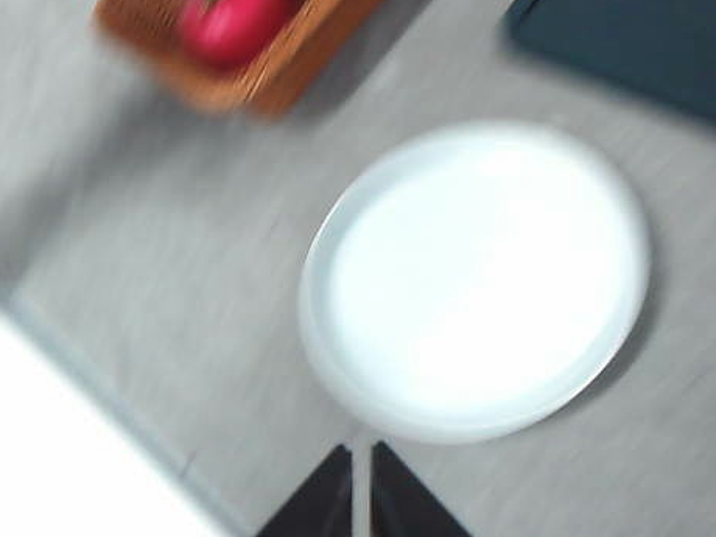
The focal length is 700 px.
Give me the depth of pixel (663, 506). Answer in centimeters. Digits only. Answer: 31.2
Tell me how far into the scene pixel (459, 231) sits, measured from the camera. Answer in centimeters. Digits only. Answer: 40.8
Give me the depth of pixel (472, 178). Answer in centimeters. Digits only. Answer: 42.0
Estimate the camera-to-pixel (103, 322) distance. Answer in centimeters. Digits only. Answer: 48.2
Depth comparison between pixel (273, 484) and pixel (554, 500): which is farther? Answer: pixel (273, 484)
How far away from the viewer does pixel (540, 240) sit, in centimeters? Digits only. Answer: 38.7
